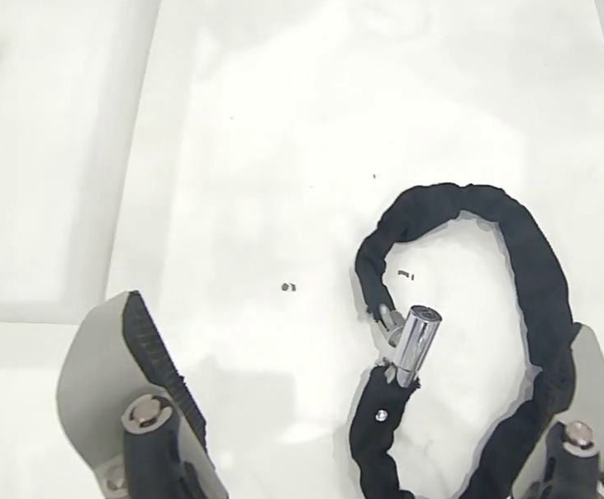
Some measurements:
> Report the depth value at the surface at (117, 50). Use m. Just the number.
0.291
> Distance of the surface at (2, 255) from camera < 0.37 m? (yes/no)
Yes
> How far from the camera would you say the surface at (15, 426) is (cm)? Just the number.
23.1
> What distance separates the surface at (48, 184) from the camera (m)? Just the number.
0.246
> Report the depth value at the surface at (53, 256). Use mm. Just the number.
227
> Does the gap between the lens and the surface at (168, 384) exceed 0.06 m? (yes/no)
Yes
